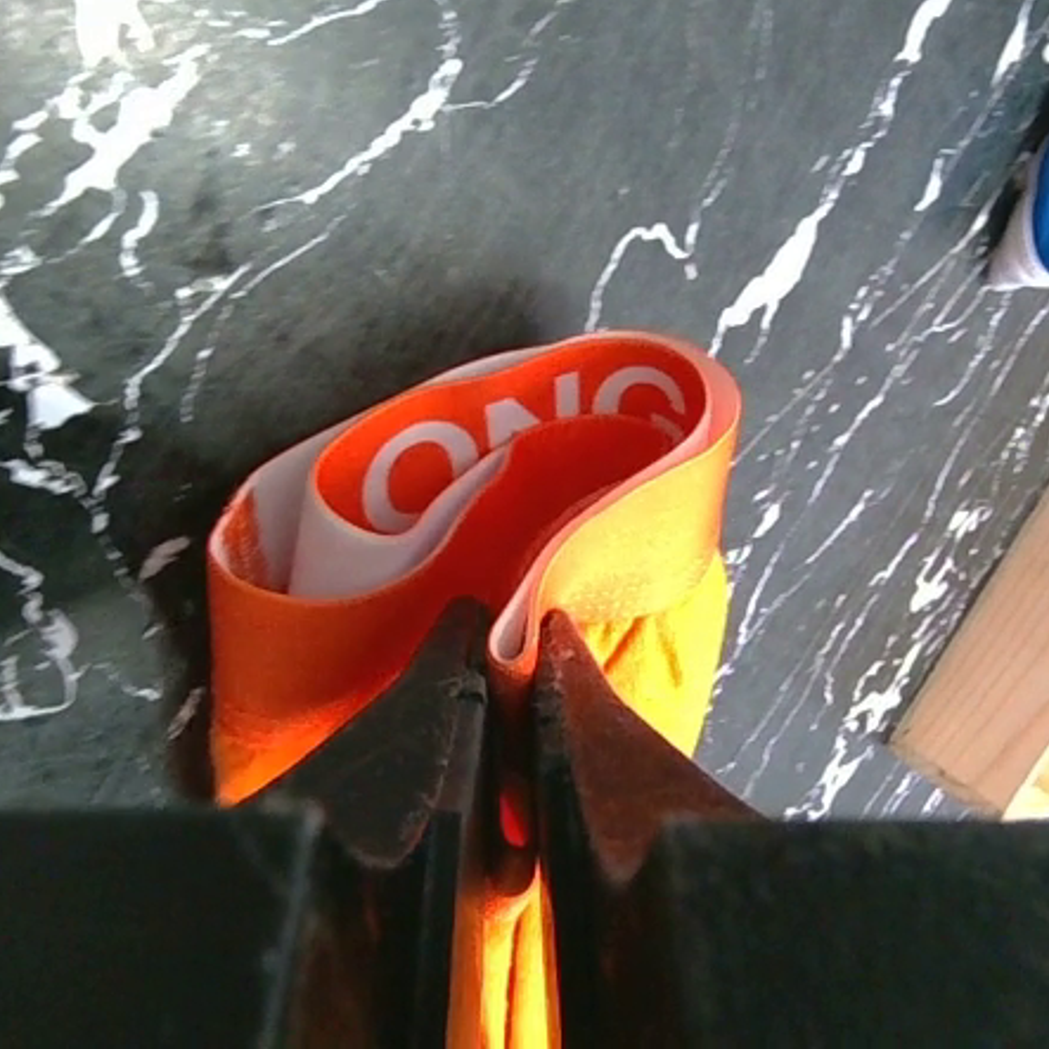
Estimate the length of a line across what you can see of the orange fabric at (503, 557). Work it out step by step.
Actual size ≈ 7.0 cm
Opposite edges: (208, 590), (719, 534)
Size in the image = √((719 − 208)² + (590 − 534)²) = 514 px
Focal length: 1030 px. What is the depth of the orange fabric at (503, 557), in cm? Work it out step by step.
Distance from the camera = focal length × actual size / size in the image = 1030 × 7.0 / 514 = 14.0 cm
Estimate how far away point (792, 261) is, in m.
0.203
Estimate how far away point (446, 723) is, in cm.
9.4
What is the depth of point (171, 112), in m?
0.110
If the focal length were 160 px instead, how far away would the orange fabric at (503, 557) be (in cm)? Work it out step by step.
Distance from the camera = focal length × actual size / size in the image = 160 × 7.0 / 514 = 2.2 cm
